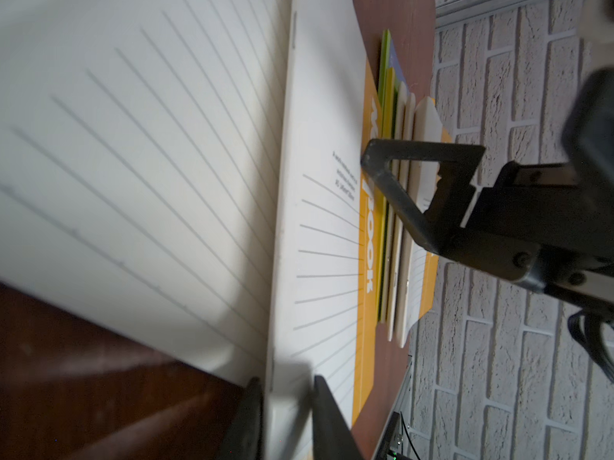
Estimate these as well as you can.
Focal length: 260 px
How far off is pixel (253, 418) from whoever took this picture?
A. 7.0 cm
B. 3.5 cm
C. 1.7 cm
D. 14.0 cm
A

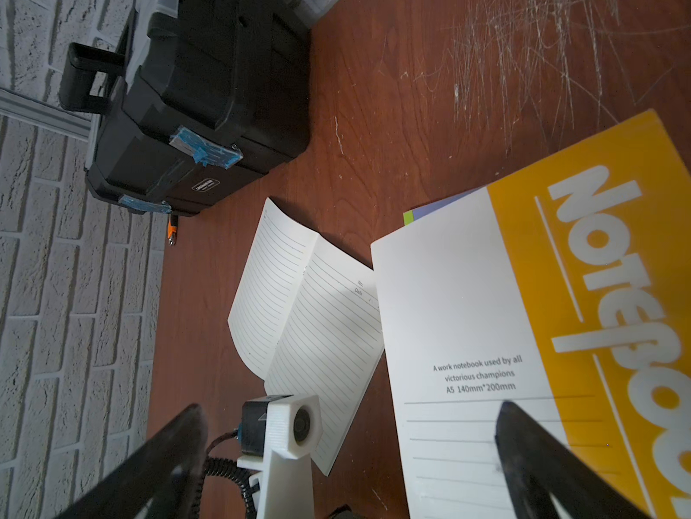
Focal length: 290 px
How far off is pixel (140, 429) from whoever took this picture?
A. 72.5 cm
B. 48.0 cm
A

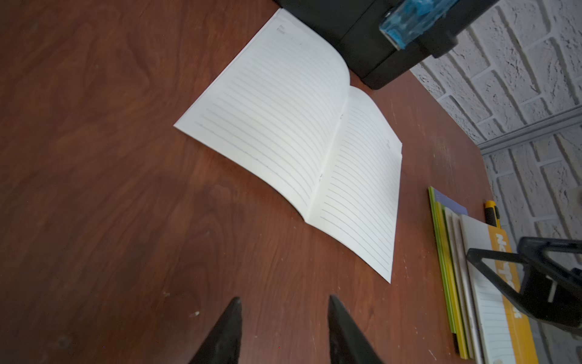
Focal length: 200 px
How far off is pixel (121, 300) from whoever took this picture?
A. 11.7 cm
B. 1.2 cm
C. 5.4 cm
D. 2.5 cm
A

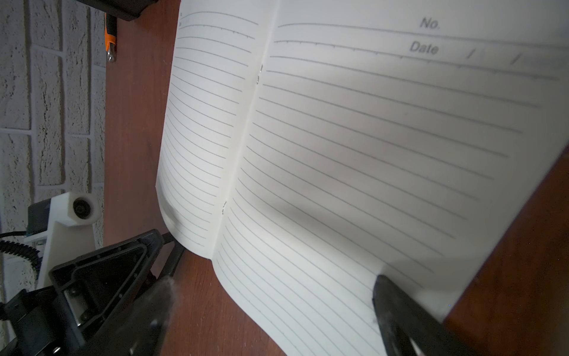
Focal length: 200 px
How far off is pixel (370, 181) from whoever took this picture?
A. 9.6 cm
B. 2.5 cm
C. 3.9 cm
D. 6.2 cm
A

